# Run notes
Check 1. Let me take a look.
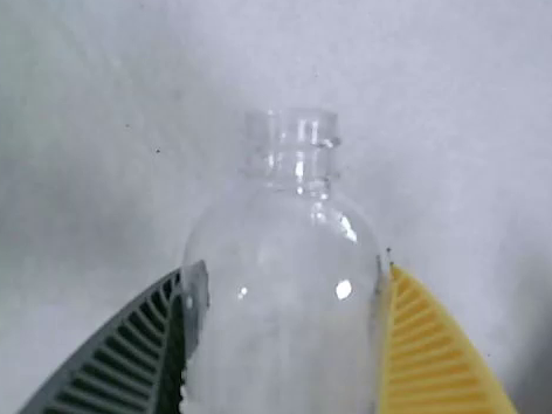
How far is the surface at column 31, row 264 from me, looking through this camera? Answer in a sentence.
I'd say 148 millimetres.
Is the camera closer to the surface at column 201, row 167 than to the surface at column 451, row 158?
yes
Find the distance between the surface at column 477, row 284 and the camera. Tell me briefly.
Roughly 198 millimetres from the viewpoint.
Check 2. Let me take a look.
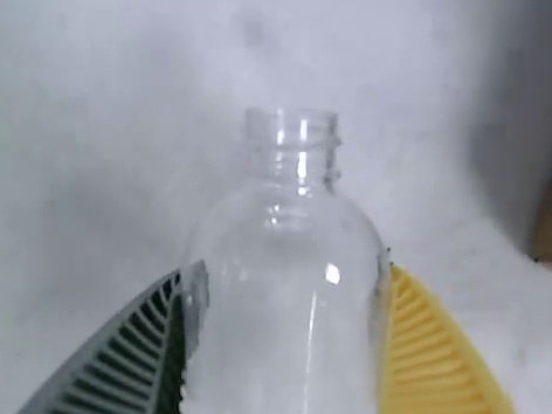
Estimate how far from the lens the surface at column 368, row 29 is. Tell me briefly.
Close to 162 millimetres.
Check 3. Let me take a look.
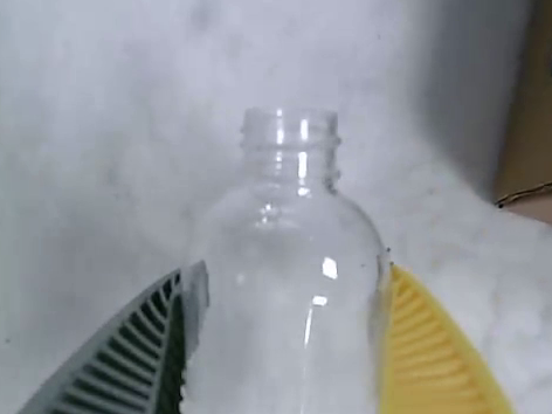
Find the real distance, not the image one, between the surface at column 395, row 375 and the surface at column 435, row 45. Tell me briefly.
Close to 120 millimetres.
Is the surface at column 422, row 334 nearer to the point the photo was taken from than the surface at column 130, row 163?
yes
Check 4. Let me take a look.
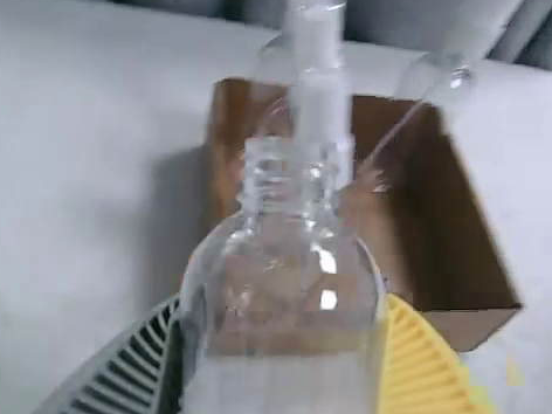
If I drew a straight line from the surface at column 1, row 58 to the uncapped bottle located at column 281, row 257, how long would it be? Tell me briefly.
Looks like 382 millimetres.
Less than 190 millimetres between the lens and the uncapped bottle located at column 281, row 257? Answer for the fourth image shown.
yes
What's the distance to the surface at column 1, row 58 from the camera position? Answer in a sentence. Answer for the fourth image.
The depth is 400 millimetres.
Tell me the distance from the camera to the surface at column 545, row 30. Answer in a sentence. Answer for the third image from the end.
It's 170 millimetres away.
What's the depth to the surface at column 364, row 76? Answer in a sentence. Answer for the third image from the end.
I'd say 161 millimetres.
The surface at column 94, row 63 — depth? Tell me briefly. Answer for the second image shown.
Roughly 151 millimetres.
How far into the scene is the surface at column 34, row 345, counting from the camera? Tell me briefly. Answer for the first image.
145 millimetres from the camera.
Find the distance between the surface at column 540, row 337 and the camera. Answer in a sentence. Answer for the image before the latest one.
The camera is 165 millimetres from the surface at column 540, row 337.
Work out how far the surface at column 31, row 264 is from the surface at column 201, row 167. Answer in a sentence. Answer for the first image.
I'd say 58 millimetres.
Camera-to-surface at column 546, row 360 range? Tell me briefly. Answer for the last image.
Maybe 330 millimetres.
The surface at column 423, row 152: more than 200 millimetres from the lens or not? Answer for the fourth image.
yes
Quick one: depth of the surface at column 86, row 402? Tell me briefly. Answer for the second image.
Approximately 102 millimetres.
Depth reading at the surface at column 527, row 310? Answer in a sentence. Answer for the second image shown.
Its depth is about 161 millimetres.
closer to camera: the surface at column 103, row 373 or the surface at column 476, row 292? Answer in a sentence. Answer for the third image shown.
The surface at column 103, row 373 is closer.
